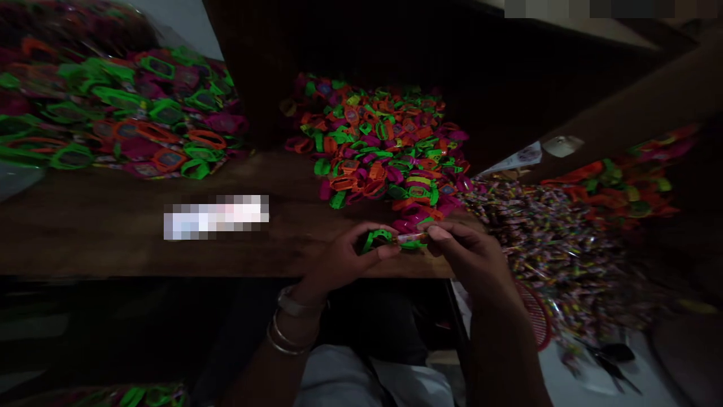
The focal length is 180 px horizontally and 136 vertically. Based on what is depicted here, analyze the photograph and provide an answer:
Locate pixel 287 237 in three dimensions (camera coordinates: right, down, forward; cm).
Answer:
(-12.4, 8.1, 32.3)

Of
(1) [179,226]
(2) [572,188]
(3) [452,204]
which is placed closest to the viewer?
(1) [179,226]

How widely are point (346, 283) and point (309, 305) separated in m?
0.048

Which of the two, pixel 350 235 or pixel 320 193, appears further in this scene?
pixel 320 193

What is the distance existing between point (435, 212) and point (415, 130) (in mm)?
318

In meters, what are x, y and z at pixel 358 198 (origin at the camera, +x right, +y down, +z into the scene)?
(0.007, -0.016, 0.393)

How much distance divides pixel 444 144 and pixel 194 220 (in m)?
0.615

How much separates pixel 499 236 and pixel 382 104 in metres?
0.564

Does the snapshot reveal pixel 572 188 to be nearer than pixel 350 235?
No

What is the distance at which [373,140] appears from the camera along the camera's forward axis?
521 mm

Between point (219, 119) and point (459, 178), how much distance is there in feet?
1.901

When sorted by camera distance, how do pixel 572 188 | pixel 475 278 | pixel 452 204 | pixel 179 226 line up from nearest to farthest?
pixel 475 278 < pixel 179 226 < pixel 452 204 < pixel 572 188

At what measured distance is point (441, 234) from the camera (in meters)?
0.200

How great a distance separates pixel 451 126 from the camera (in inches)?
21.66

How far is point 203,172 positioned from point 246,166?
0.256ft

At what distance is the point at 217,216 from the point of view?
1.008 ft

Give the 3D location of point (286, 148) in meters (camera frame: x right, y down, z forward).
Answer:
(-0.167, -0.179, 0.432)

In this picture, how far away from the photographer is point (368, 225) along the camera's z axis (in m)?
0.225

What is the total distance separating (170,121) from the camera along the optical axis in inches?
12.46

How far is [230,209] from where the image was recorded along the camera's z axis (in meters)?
0.314

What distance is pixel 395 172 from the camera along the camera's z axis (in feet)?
1.367

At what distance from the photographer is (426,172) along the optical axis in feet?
1.415
